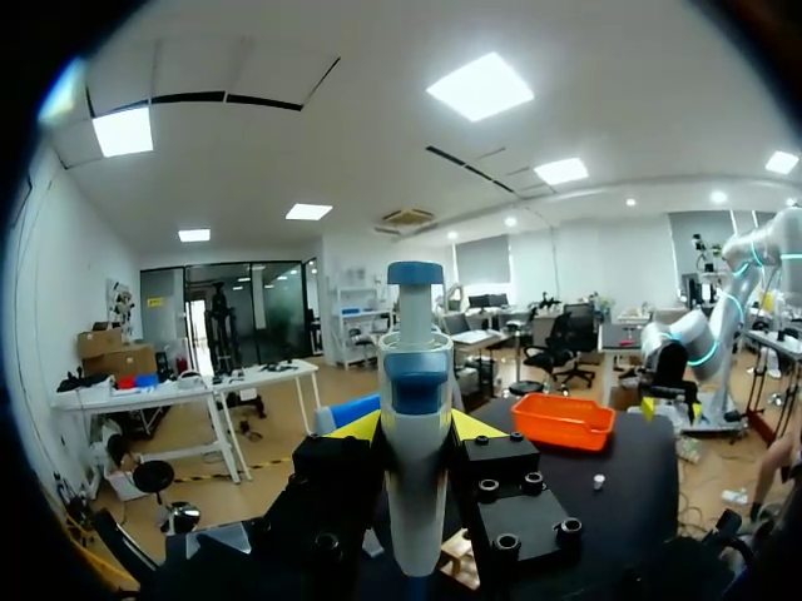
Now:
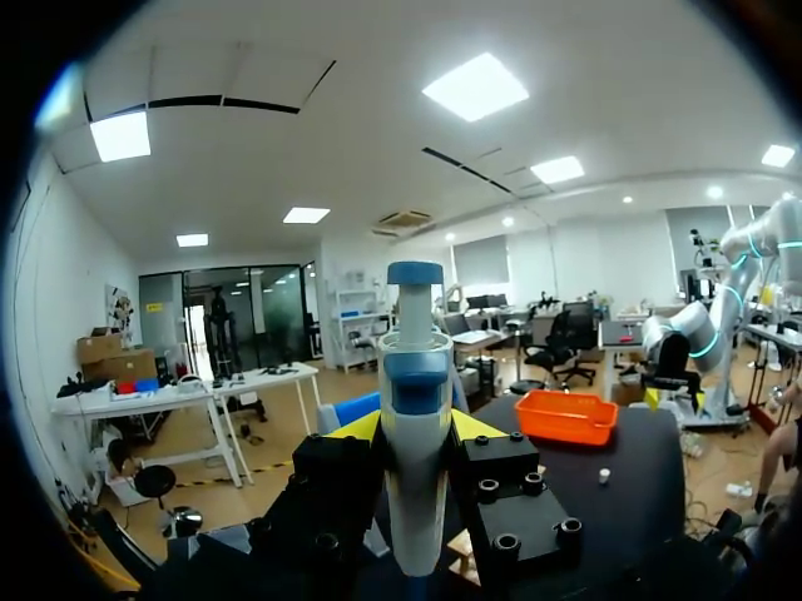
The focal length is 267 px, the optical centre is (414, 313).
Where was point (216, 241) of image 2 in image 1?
[217, 236]
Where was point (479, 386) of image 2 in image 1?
[478, 386]
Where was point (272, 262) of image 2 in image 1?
[274, 258]
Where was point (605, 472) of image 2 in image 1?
[600, 478]
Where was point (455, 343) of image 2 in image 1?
[455, 343]
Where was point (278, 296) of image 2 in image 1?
[279, 292]
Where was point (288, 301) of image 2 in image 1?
[289, 297]
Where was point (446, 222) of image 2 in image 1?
[448, 221]
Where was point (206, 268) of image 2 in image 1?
[207, 263]
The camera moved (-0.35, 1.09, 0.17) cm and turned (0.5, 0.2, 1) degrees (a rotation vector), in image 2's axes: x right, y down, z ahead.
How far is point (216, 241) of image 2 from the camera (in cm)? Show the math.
Match in image 1: (217, 236)
Lens distortion: too large to triangulate
Depth ≈ 369.2 cm
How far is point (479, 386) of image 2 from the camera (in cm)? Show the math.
Match in image 1: (478, 386)
Lens distortion: small
Corrected for the turn = (478, 386) rotated by (-0.5, -0.2, -1) degrees = (478, 387)
Parallax in x = 478 − 479 = -1 px, too small to triangulate
Depth ≈ 289.2 cm
